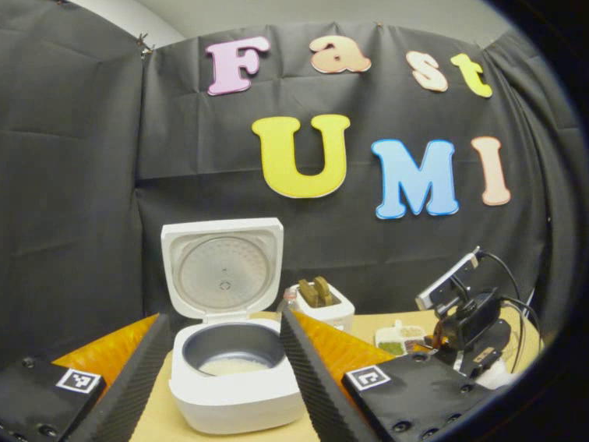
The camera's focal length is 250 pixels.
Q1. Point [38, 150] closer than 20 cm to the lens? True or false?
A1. False

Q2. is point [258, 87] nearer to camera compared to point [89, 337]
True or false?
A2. False

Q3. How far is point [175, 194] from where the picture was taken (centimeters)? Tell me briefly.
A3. 91.1 cm, roughly.

